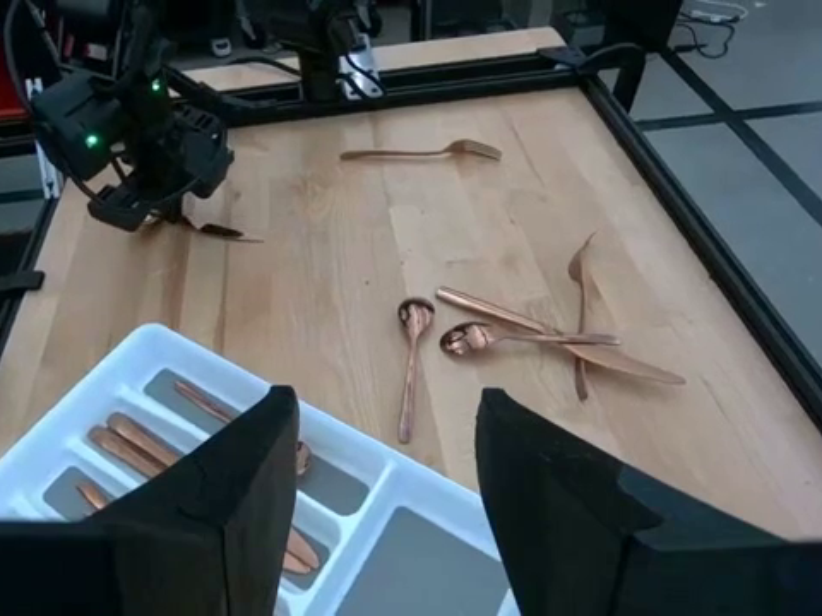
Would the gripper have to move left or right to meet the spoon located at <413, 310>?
right
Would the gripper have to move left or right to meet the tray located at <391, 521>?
right
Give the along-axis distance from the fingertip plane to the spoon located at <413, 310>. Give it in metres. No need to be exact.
approx. 0.42 m
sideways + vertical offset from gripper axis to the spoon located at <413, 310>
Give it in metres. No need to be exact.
right by 0.07 m / down by 0.14 m
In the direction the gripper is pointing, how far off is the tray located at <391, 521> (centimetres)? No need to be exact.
approx. 24 cm
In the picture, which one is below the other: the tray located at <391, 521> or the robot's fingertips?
the tray located at <391, 521>
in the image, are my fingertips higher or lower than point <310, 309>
lower
